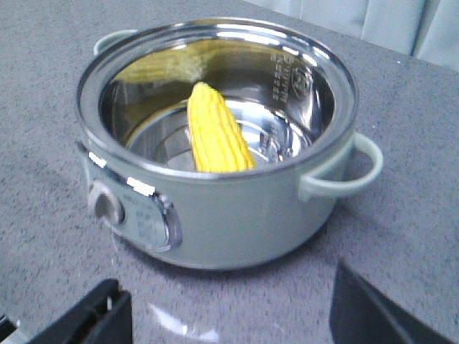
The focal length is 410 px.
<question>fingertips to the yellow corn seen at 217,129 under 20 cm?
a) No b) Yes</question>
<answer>a</answer>
